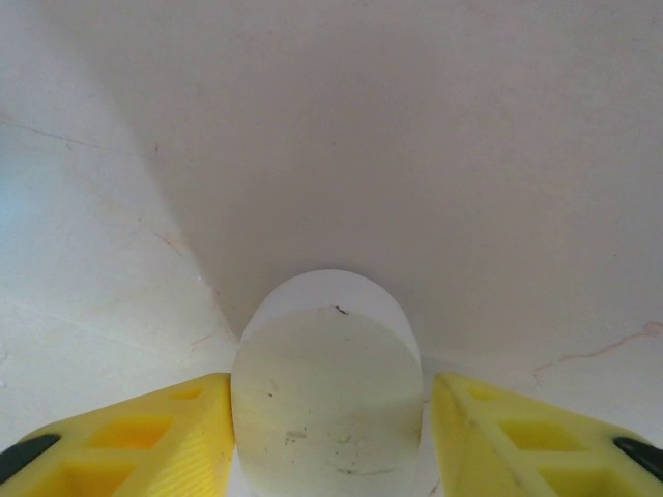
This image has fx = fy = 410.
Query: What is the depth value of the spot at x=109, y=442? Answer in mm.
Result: 68 mm
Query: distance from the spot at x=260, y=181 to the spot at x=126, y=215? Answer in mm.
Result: 34 mm
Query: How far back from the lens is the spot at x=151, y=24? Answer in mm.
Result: 82 mm
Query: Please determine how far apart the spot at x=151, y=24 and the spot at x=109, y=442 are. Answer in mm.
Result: 80 mm
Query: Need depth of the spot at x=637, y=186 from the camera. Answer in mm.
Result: 88 mm
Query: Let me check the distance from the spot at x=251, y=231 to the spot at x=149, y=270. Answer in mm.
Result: 29 mm
